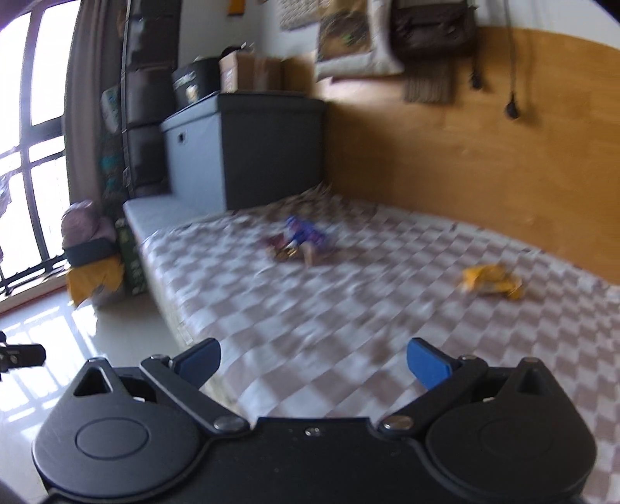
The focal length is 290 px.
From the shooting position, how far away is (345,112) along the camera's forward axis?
31.01 inches

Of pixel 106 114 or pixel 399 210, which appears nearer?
pixel 399 210

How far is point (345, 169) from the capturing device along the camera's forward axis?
86.5cm

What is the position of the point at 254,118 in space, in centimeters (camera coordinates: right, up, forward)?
(-16.8, 40.8, 69.4)

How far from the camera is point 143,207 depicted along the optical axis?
3.316ft

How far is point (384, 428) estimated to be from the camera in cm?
5.3

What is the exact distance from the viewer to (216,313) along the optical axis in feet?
1.26

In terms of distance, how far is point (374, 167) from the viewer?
78.3cm

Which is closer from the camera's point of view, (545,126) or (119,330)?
(545,126)

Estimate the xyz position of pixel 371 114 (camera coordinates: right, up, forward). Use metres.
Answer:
(0.155, 0.434, 0.722)

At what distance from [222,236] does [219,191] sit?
17.6 cm

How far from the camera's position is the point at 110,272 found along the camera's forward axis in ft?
3.97

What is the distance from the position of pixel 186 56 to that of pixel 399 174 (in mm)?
1220

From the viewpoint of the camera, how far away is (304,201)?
87.4 cm

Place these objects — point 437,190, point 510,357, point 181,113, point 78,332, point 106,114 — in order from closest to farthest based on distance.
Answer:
point 510,357 < point 437,190 < point 181,113 < point 78,332 < point 106,114

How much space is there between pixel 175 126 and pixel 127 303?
0.99 m

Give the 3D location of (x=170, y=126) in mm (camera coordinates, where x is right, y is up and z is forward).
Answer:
(-598, 583, 964)

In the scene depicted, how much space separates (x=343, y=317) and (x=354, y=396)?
0.14 m

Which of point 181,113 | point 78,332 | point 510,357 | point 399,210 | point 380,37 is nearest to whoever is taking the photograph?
point 510,357

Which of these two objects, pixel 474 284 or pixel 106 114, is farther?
pixel 106 114

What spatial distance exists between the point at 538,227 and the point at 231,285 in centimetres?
63.6

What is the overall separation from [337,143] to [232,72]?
472 mm

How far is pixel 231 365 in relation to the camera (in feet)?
1.00
